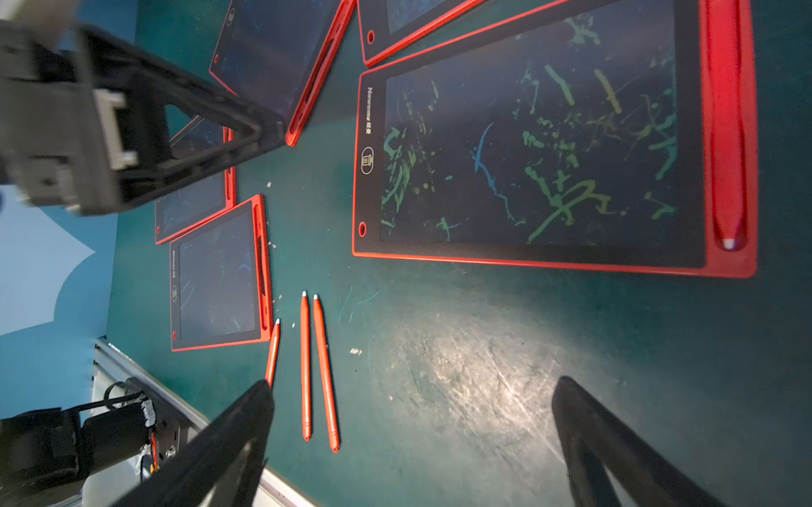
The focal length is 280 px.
In a straight line, how far is the stylus at 317,303 from the fingertips? Report lengths in centimetres.
=> Approx. 17.9 cm
Is the writing tablet at 221,312 less than 20 cm from the gripper's fingertips?
=> Nope
